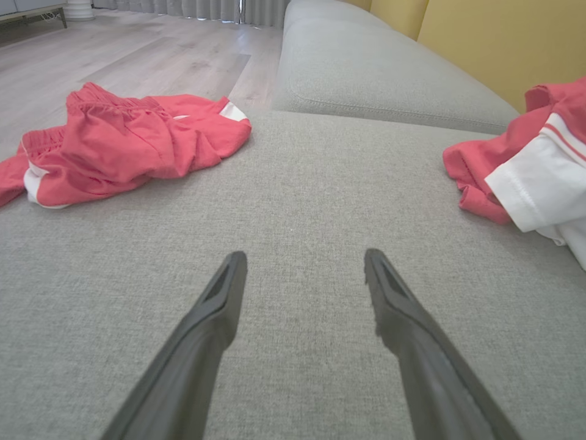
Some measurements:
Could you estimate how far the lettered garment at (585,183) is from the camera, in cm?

It's about 18.0 centimeters away.

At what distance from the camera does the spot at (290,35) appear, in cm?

About 114.2 centimeters.

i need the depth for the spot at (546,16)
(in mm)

Looks like 660 millimeters.

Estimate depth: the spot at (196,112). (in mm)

Estimated at 350 millimeters.

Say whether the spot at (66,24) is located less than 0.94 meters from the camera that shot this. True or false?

False

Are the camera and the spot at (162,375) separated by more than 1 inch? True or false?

True

